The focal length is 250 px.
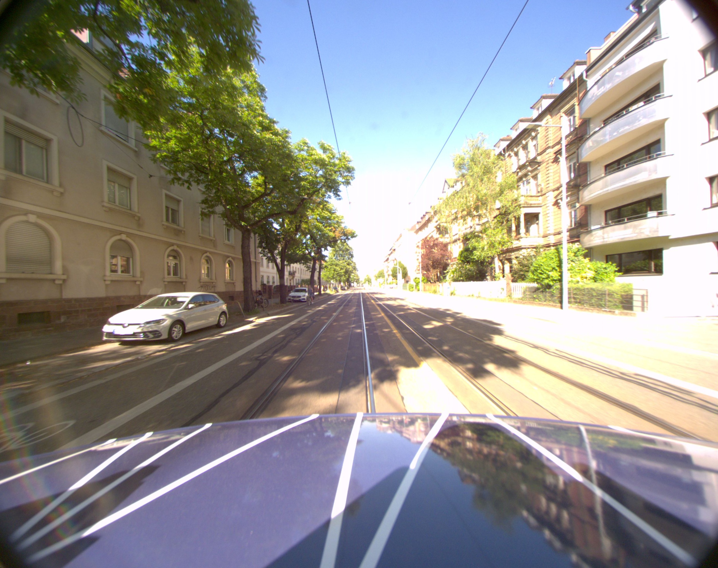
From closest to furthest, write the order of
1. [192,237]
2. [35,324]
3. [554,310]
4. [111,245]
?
[35,324]
[111,245]
[554,310]
[192,237]

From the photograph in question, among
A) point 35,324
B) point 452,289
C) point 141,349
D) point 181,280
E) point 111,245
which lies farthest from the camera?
point 452,289

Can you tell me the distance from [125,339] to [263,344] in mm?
3481

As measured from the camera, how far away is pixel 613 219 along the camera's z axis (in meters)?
16.7

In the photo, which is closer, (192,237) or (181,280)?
(181,280)

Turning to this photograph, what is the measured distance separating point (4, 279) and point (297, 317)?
9.56m

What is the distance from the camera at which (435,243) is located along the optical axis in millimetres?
37528

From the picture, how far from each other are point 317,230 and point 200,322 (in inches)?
792

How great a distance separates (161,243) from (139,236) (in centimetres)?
139

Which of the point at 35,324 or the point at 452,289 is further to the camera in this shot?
the point at 452,289

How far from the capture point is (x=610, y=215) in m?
16.7

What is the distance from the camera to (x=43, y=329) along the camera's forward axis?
8192 millimetres

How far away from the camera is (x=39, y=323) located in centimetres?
822

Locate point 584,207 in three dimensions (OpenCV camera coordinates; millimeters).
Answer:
(15579, -5492, 17567)

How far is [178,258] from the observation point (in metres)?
14.5

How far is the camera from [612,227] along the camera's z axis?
14.2m

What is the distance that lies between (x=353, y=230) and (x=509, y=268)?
1717 cm

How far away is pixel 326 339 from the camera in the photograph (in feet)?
25.4

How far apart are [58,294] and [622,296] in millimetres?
20832

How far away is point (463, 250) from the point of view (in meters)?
33.5

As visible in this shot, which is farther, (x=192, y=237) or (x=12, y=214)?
(x=192, y=237)

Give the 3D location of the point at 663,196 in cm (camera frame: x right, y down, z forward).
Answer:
(1541, -456, 1281)

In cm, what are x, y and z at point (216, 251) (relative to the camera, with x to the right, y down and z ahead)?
(-1032, -254, 1809)
